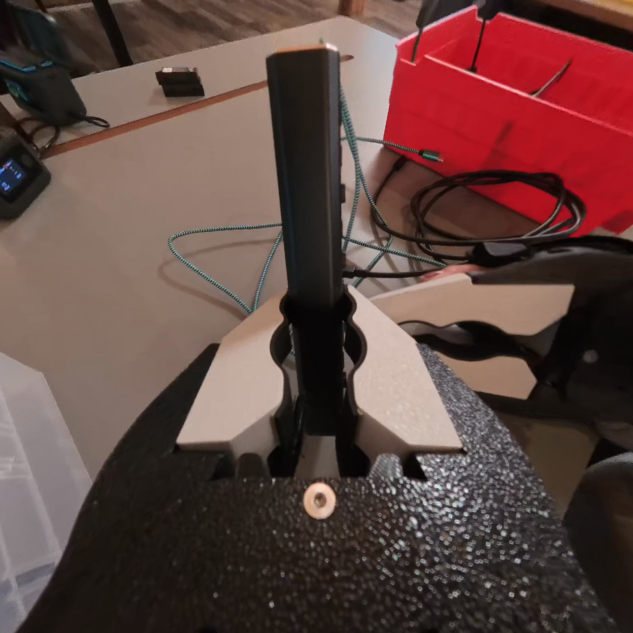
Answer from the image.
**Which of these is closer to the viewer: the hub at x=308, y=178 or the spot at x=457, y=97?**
The hub at x=308, y=178

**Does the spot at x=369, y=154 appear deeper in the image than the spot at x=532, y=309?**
Yes

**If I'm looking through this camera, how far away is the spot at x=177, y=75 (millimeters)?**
377 mm

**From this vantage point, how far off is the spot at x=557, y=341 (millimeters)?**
134 mm

